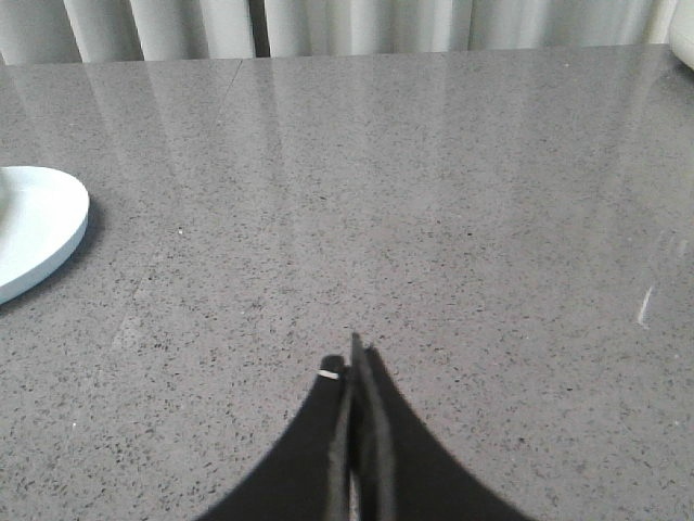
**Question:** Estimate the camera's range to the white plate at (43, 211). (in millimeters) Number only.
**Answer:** 439

